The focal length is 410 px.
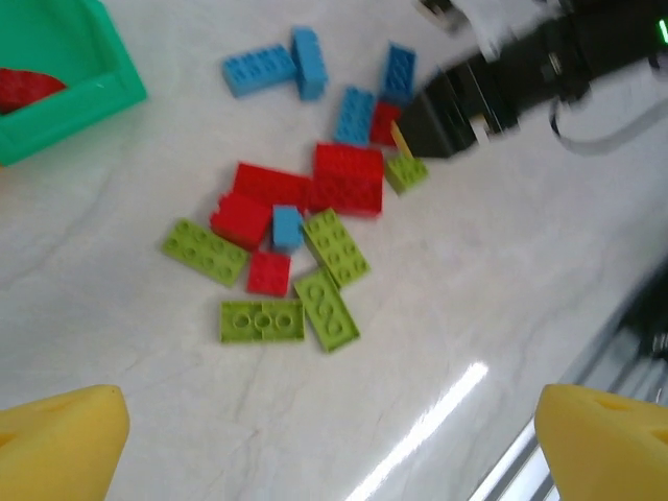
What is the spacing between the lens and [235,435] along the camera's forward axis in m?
0.302

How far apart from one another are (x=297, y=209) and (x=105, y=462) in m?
0.269

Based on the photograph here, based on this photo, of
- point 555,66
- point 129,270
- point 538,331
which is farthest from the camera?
point 538,331

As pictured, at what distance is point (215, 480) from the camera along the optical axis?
290 millimetres

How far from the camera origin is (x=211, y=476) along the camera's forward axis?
0.953ft

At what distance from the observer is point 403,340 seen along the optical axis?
0.353 meters

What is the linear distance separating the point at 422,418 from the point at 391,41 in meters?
0.393

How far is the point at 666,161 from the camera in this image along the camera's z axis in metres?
0.498

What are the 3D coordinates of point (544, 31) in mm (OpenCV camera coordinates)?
(137, -139, 256)

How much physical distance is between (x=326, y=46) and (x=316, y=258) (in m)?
0.239

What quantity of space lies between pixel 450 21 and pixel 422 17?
0.686ft

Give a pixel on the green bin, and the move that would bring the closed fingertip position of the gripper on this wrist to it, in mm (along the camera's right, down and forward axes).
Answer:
[73,99], offset (-194, -151, 215)

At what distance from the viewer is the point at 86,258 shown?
0.316 m

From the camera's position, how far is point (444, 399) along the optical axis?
34.5 centimetres

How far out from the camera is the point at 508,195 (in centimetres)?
42.7

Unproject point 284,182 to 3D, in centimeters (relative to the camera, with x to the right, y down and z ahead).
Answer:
(-3.7, -6.0, 35.1)

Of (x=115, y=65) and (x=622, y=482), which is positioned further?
(x=115, y=65)

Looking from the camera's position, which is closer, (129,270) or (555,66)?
(555,66)
